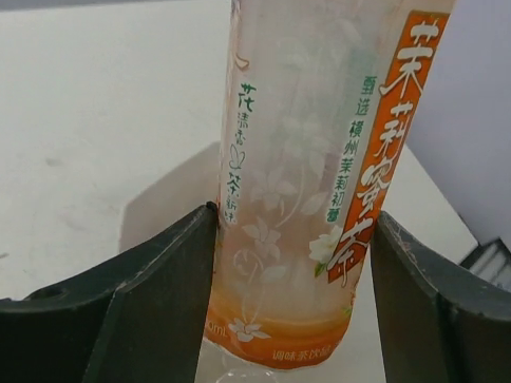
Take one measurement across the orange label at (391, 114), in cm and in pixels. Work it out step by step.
Actual span ≈ 8.0 cm
Edge pixels: (333, 281), (427, 12)
Apparent span = √((427 − 333)² + (281 − 12)²) = 285 px
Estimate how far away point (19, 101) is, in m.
0.538
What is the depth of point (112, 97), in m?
0.605
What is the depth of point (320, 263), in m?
0.123
